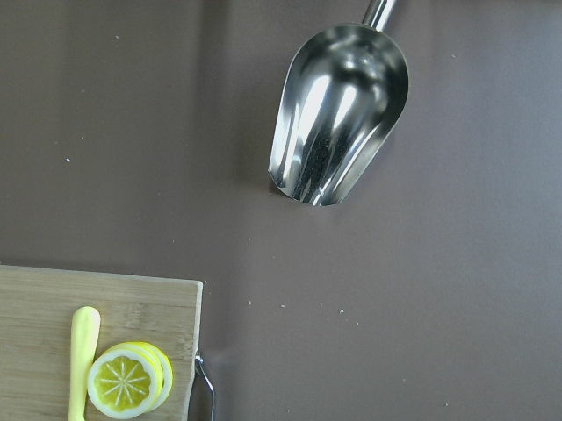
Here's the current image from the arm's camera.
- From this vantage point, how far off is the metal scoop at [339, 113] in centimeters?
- 33.8 centimeters
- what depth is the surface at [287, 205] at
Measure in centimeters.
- 36.0 centimeters
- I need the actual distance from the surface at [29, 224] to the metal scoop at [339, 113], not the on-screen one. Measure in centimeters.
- 29.1 centimeters
